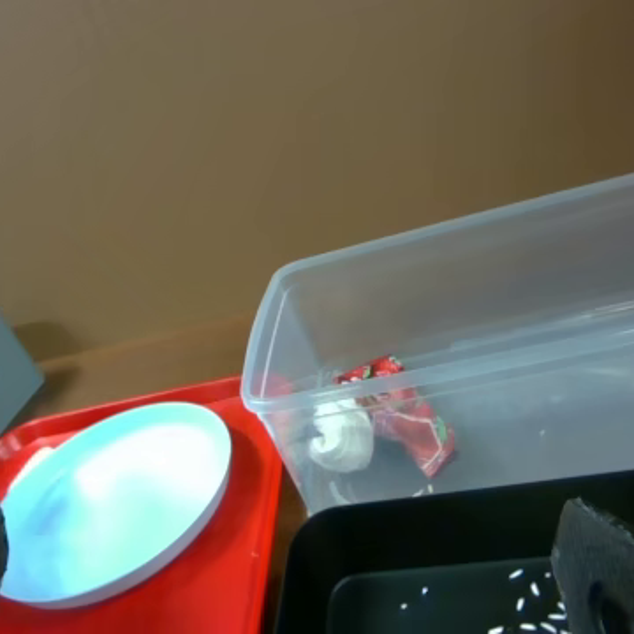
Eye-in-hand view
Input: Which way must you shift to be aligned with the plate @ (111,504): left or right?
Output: It's left for the plate @ (111,504).
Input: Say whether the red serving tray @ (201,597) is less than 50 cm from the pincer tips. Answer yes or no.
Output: Yes
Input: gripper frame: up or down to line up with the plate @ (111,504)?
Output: The gripper should go down.
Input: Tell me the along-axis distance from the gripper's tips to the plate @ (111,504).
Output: 24.6 cm.
